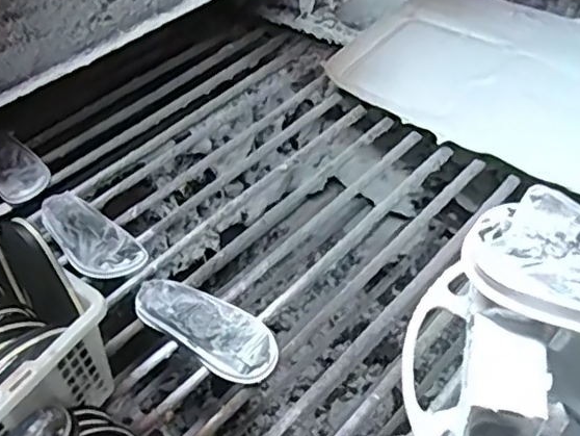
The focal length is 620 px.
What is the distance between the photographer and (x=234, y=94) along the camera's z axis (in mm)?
1320

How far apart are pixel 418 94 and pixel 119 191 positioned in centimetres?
58.3

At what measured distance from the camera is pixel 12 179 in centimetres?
110.4

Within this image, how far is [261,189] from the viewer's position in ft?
4.447

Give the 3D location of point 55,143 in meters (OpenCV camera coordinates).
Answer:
(-0.458, -0.146, 1.199)

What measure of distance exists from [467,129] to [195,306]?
0.573 m

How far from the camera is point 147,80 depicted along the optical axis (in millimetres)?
1358

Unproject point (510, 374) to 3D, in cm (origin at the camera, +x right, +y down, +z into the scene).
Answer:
(12.9, 9.1, 37.4)

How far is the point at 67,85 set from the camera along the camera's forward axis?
4.311 ft

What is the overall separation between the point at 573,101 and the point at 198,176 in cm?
70.0

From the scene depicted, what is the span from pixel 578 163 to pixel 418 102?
29.6 cm

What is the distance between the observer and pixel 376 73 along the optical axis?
122.8cm

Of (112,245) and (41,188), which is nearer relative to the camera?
(112,245)

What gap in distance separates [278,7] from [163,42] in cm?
28.0

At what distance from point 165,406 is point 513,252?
55.0 centimetres

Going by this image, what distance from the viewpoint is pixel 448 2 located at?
4.557 feet

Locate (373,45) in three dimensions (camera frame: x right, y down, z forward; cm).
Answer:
(17.1, -35.5, 129.2)

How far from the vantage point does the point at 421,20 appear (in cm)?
131.8

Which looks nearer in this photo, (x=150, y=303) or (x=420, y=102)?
(x=150, y=303)

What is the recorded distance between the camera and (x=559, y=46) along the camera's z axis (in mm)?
1225

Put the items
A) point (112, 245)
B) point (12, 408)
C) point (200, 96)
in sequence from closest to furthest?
point (12, 408) < point (112, 245) < point (200, 96)

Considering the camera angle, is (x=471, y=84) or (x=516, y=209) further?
(x=471, y=84)

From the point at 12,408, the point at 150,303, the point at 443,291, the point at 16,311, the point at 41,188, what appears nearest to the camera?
the point at 443,291
